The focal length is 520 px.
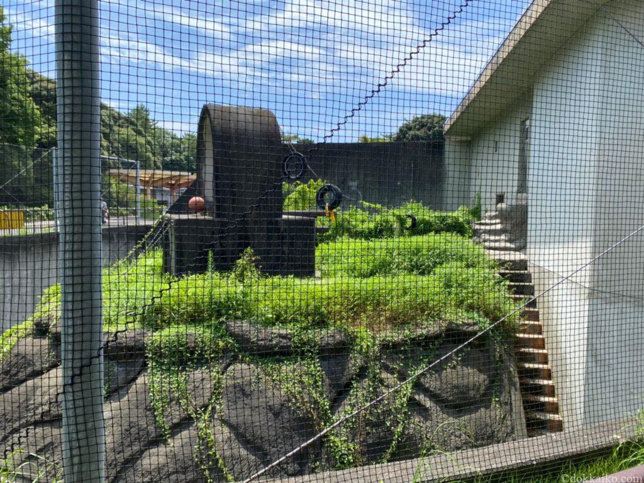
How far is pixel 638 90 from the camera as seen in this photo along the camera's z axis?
13.5 feet

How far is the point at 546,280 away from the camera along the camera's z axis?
495 centimetres

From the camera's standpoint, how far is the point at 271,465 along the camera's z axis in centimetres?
278

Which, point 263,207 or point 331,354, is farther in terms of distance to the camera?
point 263,207

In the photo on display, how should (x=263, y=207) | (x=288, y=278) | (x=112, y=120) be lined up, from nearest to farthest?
(x=112, y=120), (x=288, y=278), (x=263, y=207)

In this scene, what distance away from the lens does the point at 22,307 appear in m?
5.77

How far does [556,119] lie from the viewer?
17.1 feet

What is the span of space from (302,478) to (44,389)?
171 cm

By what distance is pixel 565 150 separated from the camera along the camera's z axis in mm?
4977

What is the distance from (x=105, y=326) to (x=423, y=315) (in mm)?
2180

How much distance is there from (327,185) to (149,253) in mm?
2781

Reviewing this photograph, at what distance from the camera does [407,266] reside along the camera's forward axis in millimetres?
4688

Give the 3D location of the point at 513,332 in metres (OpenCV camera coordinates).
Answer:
(1.55, 0.73, 4.19)

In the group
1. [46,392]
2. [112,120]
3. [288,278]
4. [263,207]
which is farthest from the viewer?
[263,207]

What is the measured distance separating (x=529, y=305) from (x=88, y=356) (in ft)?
14.8

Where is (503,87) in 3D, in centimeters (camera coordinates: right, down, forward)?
(199, -169, 568)

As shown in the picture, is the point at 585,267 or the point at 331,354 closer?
the point at 331,354

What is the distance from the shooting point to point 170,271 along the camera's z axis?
4.53 m

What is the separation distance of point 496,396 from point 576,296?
1301mm

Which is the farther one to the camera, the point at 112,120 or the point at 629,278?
the point at 629,278

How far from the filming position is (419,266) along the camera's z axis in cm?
478

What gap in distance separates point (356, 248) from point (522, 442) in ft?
7.67

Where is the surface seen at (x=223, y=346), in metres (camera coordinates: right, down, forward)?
(-0.63, 0.67, 3.30)
